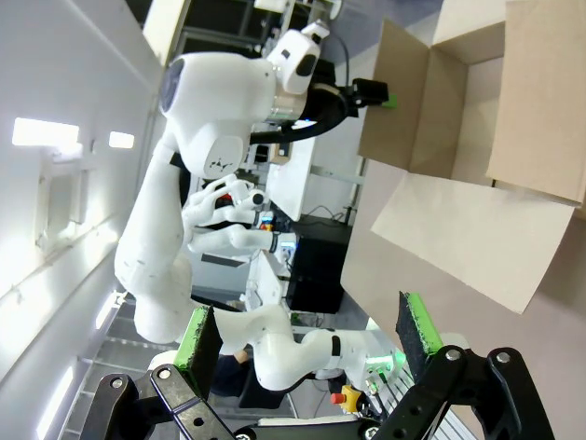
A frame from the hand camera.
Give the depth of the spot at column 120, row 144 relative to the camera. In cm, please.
Close to 319.4 cm.

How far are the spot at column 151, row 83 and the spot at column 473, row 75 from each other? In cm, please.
They're about 414.3 cm apart.

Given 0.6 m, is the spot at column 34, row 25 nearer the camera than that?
no

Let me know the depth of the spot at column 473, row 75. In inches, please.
21.8 in from the camera.

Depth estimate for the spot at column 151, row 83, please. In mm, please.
Approximately 3797 mm.

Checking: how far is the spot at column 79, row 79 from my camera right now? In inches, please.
Maybe 77.1 in.

